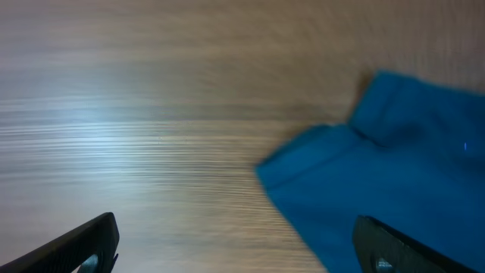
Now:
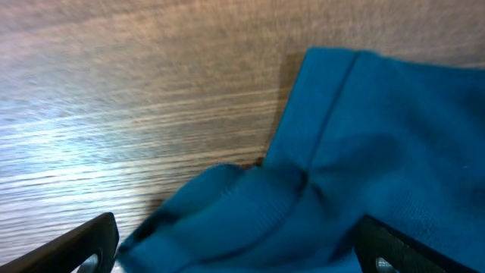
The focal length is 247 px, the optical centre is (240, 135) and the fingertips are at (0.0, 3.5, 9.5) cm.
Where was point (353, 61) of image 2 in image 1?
[402, 83]
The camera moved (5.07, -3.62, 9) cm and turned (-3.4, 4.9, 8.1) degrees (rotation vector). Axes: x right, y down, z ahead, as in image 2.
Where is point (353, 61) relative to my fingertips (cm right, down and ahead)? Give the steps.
Match in image 1: (402, 83)
Lens distortion: small, but the parallax is too slight for a reliable depth
Depth by eye ≈ 10.5 cm
Right of the camera = (x − centre x) × depth / focal length = (353 − 240) × 10.5 / 247 = 4.8 cm
Down from the camera = (y − centre y) × depth / focal length = (61 − 135) × 10.5 / 247 = -3.1 cm
From the fingertips = (right, down, depth) − fingertips = (4.8, -3.1, 10.5) − (0.0, 3.5, 9.5) = (4.8, -6.6, 1.0) cm
Between the fingers? no
